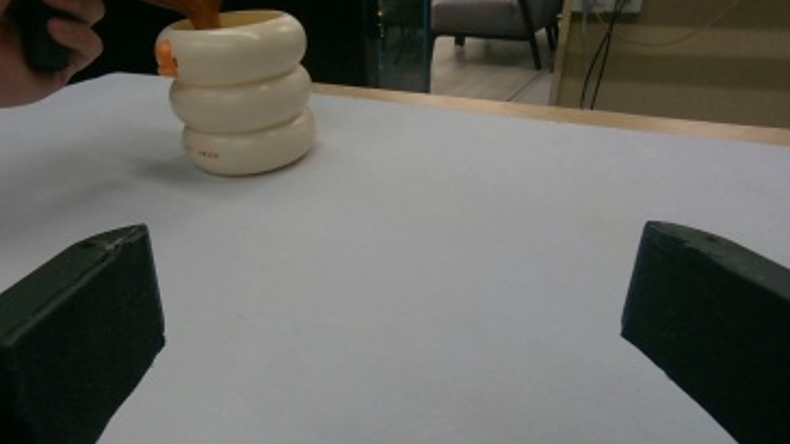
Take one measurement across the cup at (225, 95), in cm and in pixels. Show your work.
True size ~ 9.9 cm
Edges: (171, 107), (309, 79)
Size in the image = sqrt((309 - 171)**2 + (107 - 79)**2) = 141 px
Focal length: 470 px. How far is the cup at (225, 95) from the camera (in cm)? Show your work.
Depth = focal length * true size / size in the image = 470 * 9.9 / 141 = 33.0 cm
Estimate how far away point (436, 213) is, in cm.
28.5
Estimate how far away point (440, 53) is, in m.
3.86
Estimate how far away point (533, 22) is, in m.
3.22
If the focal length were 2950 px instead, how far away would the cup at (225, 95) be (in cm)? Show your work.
Depth = focal length * true size / size in the image = 2950 * 9.9 / 141 = 207.1 cm
